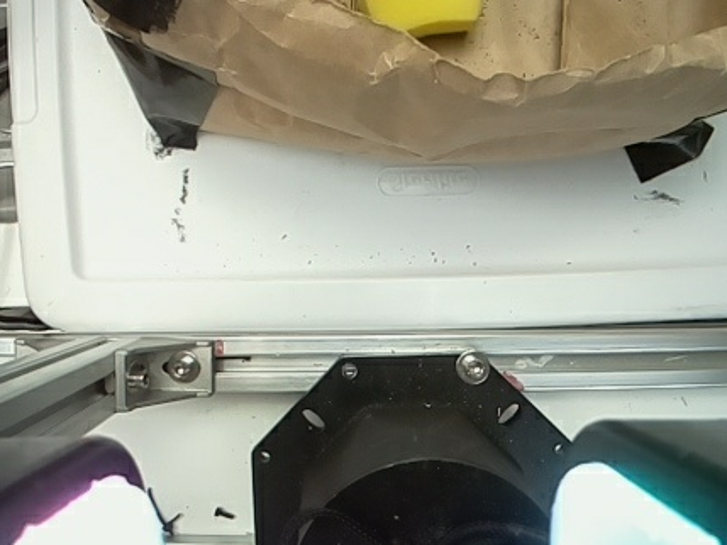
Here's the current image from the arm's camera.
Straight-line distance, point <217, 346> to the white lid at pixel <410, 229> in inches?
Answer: approx. 4.3 inches
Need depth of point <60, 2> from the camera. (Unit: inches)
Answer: approx. 10.3 inches
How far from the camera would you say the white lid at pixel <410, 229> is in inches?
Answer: approx. 10.7 inches
